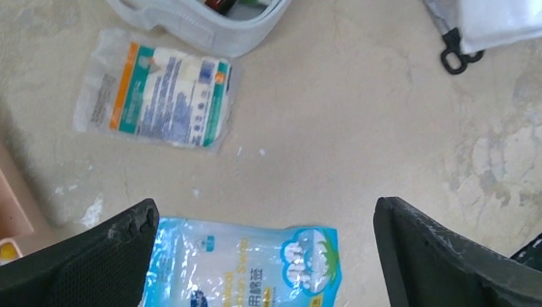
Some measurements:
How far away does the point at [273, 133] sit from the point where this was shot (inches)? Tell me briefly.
The point at [273, 133] is at a depth of 16in.
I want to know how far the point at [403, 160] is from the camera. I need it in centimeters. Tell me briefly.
Measured from the camera, the point at [403, 160] is 43cm away.
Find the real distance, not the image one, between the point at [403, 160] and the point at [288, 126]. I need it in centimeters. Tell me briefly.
The estimated distance from the point at [288, 126] to the point at [403, 160] is 13cm.
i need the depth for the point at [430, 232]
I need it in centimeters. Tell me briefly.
The point at [430, 232] lies at roughly 11cm from the camera.
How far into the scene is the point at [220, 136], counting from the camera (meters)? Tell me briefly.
The estimated depth of the point at [220, 136] from the camera is 0.38m.
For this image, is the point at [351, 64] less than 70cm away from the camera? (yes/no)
Yes
